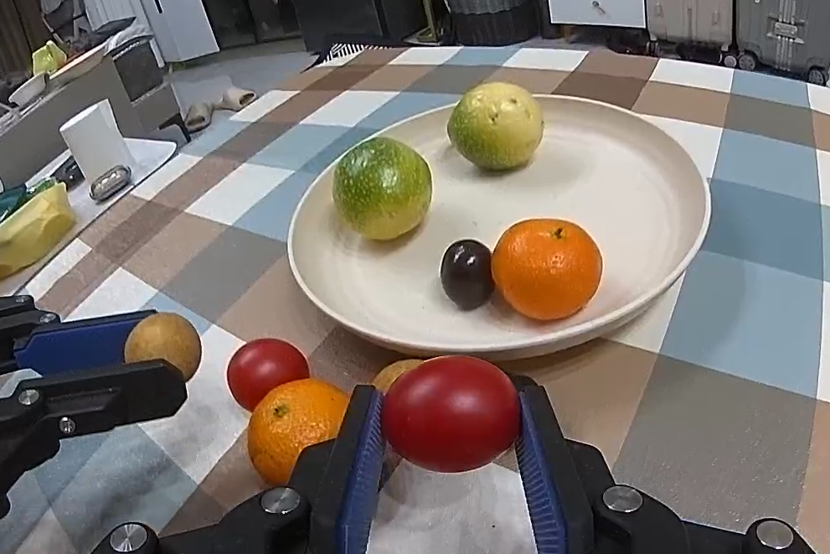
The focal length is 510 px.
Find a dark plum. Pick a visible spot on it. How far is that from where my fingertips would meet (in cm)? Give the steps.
Where the fingertips would meet: at (452, 418), depth ≈ 12.9 cm
Dark plum: at (466, 273), depth ≈ 21.0 cm
Ahead = object depth - fingertip depth = 21.0 - 12.9 = 8.1 cm
Right of the fingertips ≈ 0.7 cm
Down from the fingertips ≈ -3.8 cm
Distance = √(ahead² + right² + down²) = √(8.1² + 0.7² + (-3.8)²) = 9.0 cm
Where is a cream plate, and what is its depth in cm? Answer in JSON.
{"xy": [667, 168], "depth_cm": 25.1}
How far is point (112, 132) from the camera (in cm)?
69.4
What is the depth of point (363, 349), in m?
0.221
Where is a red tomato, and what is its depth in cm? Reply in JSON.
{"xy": [451, 413], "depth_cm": 11.3}
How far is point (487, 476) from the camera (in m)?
0.165
